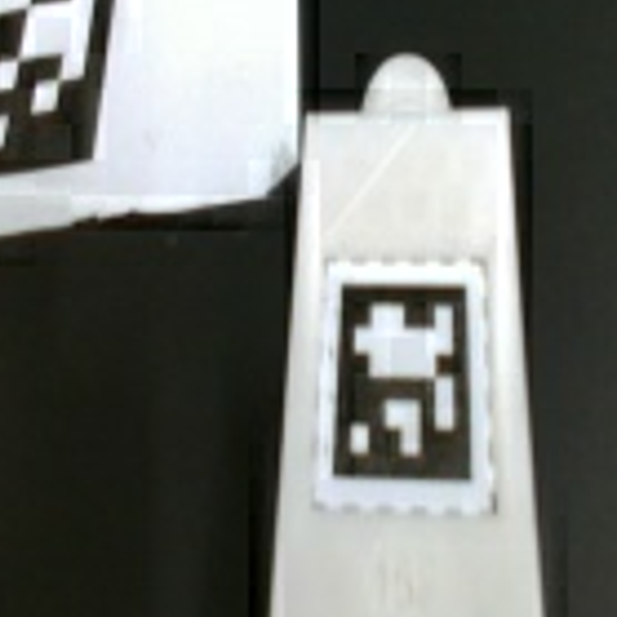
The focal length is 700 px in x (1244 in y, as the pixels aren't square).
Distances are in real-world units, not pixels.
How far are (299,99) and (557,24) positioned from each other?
2.60 inches

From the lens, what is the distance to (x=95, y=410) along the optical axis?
0.490ft

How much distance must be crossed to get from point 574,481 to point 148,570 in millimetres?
81

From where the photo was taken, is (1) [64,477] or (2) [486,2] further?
(2) [486,2]

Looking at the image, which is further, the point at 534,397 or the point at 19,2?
the point at 19,2

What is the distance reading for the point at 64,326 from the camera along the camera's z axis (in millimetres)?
158

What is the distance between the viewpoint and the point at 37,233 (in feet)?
0.554

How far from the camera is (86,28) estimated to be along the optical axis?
19.3 centimetres

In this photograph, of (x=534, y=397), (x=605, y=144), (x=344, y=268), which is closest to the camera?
(x=344, y=268)

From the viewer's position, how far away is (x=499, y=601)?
0.289ft

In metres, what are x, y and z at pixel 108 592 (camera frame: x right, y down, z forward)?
(-0.037, 0.030, 0.134)

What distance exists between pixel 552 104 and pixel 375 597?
10.2 cm

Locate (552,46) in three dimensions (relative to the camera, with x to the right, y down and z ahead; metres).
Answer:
(0.061, -0.037, 0.172)

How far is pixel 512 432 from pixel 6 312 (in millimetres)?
116

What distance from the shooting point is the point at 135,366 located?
152 millimetres

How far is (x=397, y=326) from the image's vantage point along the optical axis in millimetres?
107

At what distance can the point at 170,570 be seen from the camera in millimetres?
134

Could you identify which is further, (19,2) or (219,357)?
(19,2)

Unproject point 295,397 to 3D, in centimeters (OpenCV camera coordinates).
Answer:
(-0.2, 0.7, 10.4)

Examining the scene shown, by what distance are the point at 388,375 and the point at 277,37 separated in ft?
0.310

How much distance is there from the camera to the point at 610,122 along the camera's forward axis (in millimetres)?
161

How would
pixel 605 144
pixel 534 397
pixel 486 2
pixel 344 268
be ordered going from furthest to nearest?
1. pixel 486 2
2. pixel 605 144
3. pixel 534 397
4. pixel 344 268
